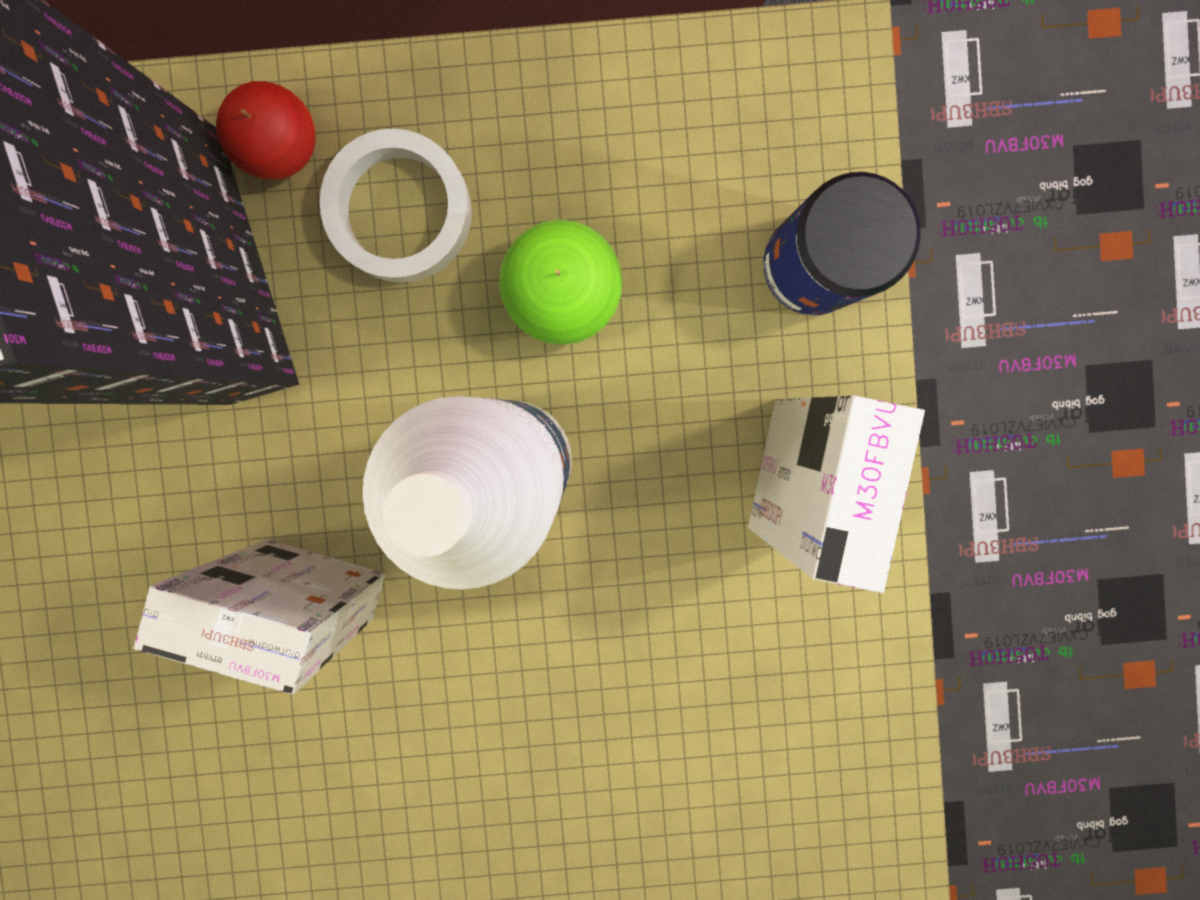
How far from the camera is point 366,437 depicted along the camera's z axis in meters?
0.612

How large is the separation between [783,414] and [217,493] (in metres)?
0.411

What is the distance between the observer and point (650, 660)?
0.621 metres

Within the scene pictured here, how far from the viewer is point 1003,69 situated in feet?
4.314

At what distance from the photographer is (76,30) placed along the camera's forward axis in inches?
17.01

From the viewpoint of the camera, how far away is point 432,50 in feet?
1.962

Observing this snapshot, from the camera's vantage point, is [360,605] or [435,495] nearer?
[435,495]

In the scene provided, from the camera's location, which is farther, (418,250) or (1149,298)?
(1149,298)

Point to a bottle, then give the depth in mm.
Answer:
[466, 488], 319 mm

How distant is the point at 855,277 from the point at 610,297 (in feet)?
0.503

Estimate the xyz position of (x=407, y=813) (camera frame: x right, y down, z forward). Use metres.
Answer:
(-0.144, 0.271, 0.626)

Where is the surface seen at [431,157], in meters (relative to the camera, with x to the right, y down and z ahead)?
(-0.116, -0.201, 0.578)

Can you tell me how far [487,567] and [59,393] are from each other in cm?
21.8

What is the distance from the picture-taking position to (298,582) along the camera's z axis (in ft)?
1.754

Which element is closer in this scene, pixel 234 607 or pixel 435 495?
pixel 435 495

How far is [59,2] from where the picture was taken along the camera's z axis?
87.8cm

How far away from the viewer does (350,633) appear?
557 mm

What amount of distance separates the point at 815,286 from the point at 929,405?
3.009ft
